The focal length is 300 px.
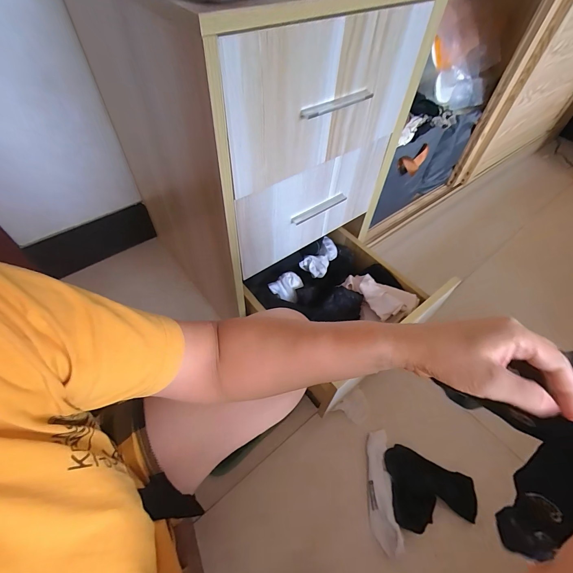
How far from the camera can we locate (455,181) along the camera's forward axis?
1.151 m

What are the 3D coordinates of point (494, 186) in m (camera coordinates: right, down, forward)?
(0.940, -0.452, 1.368)

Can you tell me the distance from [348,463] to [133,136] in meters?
0.978

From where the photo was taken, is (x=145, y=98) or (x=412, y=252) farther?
(x=412, y=252)

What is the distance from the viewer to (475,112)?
0.983m

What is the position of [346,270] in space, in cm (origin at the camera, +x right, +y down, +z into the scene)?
(16.0, -4.2, 80.7)

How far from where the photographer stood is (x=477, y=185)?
4.356ft

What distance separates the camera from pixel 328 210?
2.002 ft

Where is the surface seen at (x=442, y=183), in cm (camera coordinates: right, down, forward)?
(59.4, -39.2, 115.4)

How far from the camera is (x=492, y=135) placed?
1.037 metres

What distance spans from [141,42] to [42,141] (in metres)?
0.548

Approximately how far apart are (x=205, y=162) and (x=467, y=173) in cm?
97.6

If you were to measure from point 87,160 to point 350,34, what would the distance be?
31.17 inches

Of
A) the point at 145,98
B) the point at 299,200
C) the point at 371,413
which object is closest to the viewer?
the point at 299,200

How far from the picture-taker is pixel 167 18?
34.3 centimetres

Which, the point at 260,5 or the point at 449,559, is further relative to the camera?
the point at 449,559

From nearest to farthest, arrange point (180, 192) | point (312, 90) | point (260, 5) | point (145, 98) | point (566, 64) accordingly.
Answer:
point (260, 5) → point (312, 90) → point (145, 98) → point (180, 192) → point (566, 64)

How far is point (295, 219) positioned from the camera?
1.893ft

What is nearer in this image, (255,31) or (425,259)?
(255,31)

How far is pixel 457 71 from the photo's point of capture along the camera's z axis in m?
0.885

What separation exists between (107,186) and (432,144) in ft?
3.174

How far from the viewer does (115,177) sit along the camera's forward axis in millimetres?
897

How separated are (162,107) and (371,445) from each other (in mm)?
861
